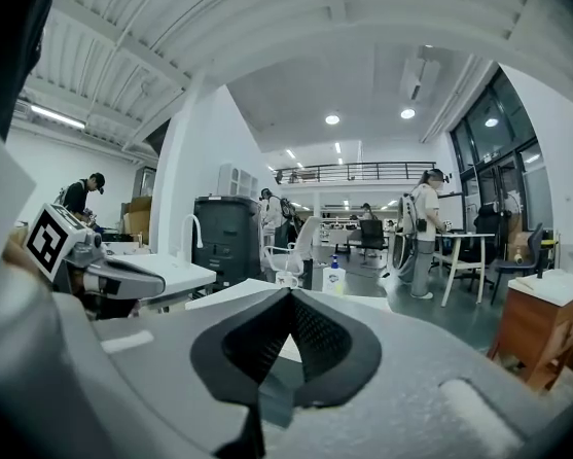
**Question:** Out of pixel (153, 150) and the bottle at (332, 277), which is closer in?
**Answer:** the bottle at (332, 277)

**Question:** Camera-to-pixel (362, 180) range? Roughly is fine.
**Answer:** ~17 feet

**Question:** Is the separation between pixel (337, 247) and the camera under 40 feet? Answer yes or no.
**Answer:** yes

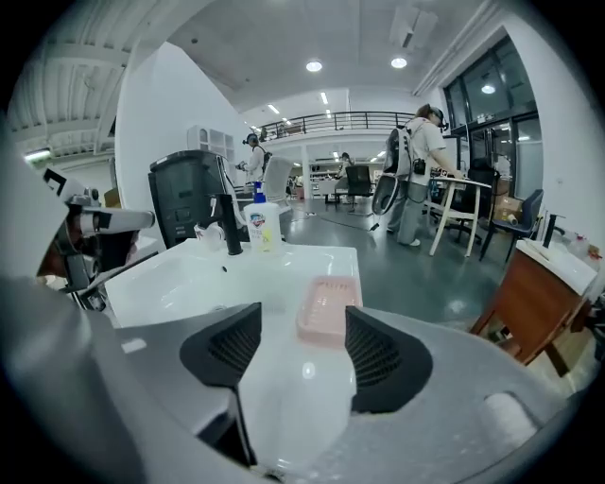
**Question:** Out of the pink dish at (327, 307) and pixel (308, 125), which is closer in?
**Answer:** the pink dish at (327, 307)

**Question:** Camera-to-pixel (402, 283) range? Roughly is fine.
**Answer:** ~3 feet

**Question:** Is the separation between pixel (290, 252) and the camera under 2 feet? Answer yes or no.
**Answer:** yes

